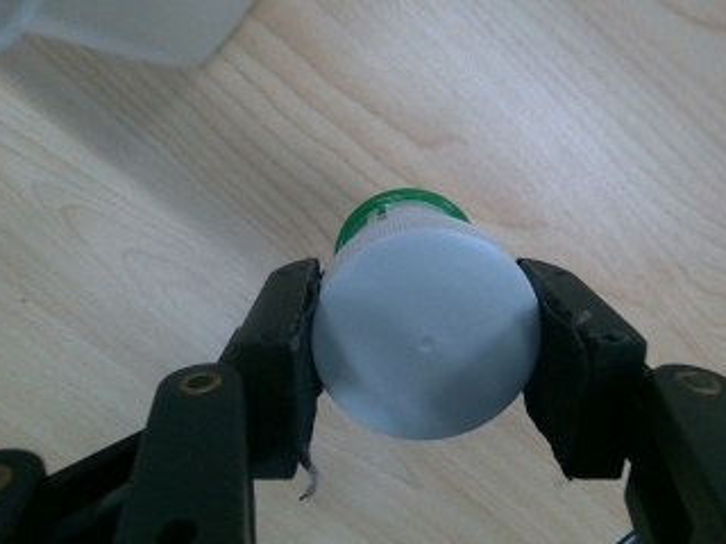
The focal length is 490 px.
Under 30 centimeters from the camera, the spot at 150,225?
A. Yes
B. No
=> A.
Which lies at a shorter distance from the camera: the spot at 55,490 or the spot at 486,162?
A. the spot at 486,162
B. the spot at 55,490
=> B.
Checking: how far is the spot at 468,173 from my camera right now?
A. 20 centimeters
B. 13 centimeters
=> A.
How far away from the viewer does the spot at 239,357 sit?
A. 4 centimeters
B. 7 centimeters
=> B.
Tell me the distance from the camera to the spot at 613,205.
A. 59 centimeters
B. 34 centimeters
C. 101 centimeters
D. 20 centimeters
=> D.
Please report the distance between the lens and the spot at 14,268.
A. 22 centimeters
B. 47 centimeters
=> A.
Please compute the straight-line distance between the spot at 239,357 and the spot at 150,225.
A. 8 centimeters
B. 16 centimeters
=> B.
